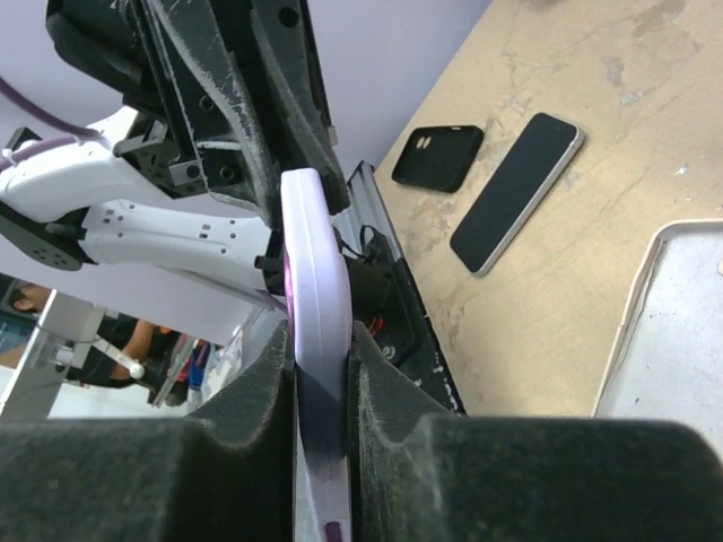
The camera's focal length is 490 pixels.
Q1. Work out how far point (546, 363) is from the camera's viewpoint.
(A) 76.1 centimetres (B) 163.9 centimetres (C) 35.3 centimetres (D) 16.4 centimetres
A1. (C)

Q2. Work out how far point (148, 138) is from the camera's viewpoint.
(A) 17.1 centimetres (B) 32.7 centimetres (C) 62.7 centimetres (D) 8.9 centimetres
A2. (B)

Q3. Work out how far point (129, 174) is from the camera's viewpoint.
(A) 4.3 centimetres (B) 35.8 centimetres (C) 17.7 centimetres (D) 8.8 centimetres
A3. (B)

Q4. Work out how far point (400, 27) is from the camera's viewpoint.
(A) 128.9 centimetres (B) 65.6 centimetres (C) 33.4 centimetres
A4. (B)

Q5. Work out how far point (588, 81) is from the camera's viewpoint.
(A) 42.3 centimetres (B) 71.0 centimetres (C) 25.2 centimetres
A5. (A)

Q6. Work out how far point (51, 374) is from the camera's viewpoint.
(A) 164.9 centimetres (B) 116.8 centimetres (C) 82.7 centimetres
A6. (B)

